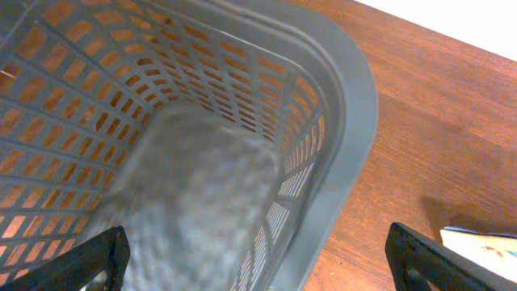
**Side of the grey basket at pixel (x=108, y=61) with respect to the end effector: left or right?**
Confirmed: left.

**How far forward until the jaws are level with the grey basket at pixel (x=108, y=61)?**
Approximately 249 millimeters.

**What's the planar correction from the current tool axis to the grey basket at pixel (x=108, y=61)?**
You'd move 178 millimeters to the left and 27 millimeters up.

